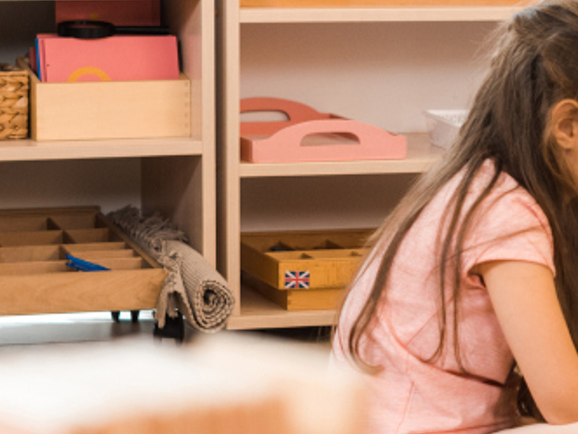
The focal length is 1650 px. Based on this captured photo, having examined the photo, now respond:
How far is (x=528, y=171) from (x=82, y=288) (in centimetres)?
98

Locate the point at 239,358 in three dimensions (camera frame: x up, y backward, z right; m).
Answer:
(-0.02, -0.27, -0.01)

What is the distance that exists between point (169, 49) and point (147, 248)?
0.88 feet

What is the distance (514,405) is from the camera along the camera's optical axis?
1.34 meters

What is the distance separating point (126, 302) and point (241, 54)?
0.53 metres

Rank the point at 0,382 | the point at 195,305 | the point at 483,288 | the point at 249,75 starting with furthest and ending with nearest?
the point at 249,75
the point at 195,305
the point at 483,288
the point at 0,382

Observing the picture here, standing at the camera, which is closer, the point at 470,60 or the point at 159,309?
the point at 159,309

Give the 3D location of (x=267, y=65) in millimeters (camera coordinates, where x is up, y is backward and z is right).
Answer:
(226, -2507, -30)

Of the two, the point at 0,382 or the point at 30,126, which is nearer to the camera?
the point at 0,382

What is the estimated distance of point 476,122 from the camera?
1.34 meters

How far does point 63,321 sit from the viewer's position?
2.44 m

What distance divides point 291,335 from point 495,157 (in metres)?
1.09

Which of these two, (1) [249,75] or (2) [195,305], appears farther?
(1) [249,75]

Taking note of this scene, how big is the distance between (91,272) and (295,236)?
1.34 ft

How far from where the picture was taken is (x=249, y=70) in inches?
98.7

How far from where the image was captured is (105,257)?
7.35 feet

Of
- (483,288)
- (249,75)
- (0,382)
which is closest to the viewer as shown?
(0,382)

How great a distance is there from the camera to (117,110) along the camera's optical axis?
2.24 m

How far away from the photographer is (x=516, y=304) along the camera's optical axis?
4.00 feet

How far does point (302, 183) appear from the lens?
2571mm

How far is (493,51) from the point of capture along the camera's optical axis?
4.43ft

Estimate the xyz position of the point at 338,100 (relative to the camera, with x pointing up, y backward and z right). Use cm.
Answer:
(18, -254, 8)

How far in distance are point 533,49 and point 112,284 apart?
38.0 inches
